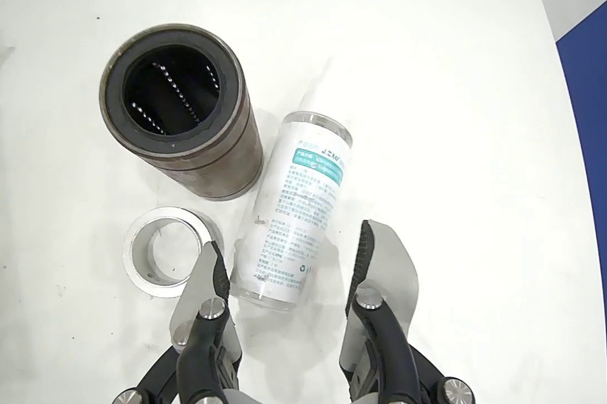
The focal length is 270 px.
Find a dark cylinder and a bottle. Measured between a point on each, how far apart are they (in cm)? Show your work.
Dark cylinder: at (174, 99), depth ≈ 11.8 cm
Bottle: at (278, 249), depth ≈ 11.9 cm
Gap across the image ≈ 8.1 cm
Depth gap = 11.9 − 11.8 = 0.1 cm
Total distance = √(gap across the image² + depth gap²) = √(8.1² + 0.1²) = 8.1 cm
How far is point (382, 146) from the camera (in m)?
0.168
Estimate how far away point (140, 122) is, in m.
0.101
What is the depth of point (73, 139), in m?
0.158
